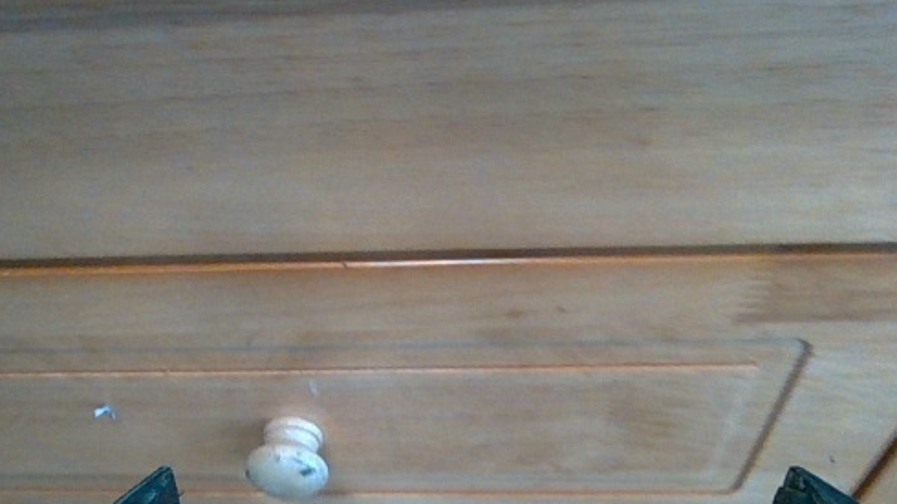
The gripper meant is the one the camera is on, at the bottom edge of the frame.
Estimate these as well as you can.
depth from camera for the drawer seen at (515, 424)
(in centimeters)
Approximately 21.9 centimeters.

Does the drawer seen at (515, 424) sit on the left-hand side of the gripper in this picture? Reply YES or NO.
NO

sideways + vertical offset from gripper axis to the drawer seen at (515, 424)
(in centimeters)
Right: 2.4 centimeters / down: 6.7 centimeters.

